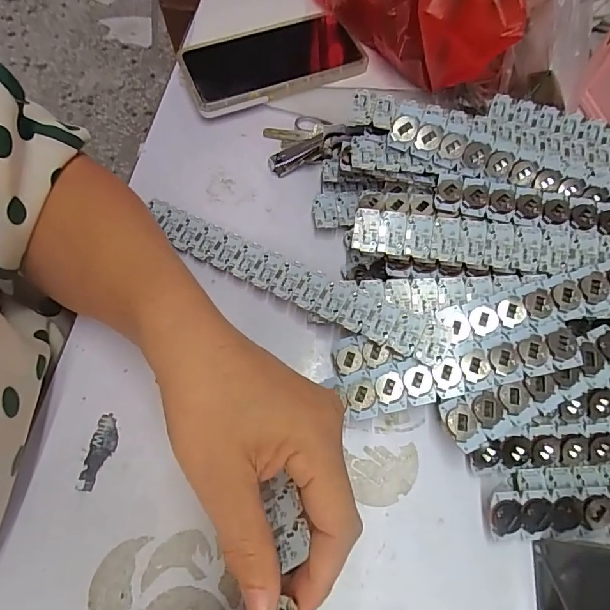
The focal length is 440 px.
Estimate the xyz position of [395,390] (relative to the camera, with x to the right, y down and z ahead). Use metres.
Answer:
(0.056, 0.052, 0.274)

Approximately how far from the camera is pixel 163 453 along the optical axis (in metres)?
0.283

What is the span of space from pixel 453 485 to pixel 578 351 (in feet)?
0.372

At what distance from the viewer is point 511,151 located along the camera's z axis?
30.7 centimetres

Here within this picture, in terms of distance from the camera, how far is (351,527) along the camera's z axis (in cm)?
18.7

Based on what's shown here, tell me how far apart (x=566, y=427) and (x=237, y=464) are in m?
0.212

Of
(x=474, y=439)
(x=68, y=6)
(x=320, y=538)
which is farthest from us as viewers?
(x=68, y=6)

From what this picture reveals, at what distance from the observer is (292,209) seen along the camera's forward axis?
0.357 m

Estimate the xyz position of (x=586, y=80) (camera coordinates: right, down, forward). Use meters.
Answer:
(0.260, -0.208, 0.398)

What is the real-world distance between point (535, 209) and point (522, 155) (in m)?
0.041

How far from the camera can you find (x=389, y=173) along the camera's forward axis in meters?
0.318

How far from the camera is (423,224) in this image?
0.989ft

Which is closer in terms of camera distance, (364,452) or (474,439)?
(474,439)

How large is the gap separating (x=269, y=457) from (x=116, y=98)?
1.578m

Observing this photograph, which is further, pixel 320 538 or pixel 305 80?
pixel 305 80

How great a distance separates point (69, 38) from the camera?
5.170 feet

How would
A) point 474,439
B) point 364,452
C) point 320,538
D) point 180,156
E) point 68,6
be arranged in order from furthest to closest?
point 68,6 > point 180,156 > point 364,452 > point 474,439 > point 320,538

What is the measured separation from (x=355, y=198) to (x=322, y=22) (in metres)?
0.208

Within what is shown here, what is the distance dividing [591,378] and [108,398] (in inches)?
12.15

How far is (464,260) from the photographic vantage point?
30.1cm

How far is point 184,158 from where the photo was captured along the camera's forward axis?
380 mm

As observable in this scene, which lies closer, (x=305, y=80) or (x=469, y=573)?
(x=469, y=573)

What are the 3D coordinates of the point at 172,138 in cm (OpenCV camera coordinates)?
(-12.0, -15.1, 38.9)
